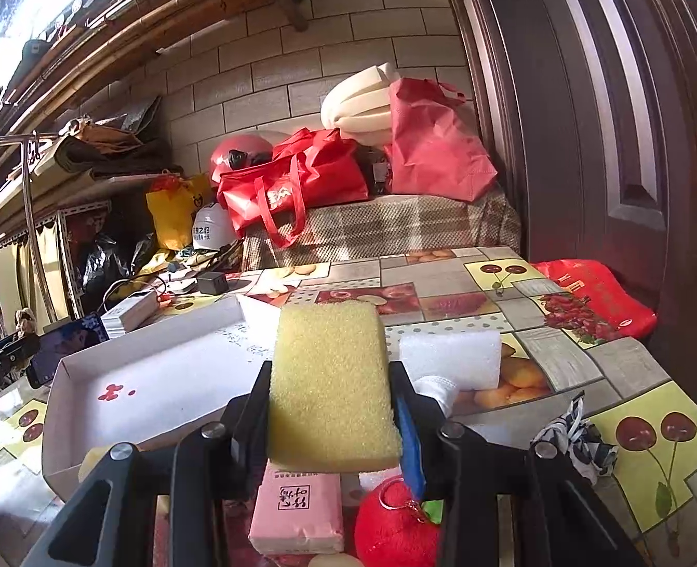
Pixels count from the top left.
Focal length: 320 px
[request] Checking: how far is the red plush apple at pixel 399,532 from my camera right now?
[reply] About 104 millimeters.
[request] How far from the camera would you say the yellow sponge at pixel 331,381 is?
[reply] About 101 millimeters.
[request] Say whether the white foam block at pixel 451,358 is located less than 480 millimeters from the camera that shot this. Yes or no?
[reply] Yes.
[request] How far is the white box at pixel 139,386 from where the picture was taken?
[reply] About 303 millimeters.
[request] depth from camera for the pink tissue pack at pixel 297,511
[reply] About 135 millimeters.
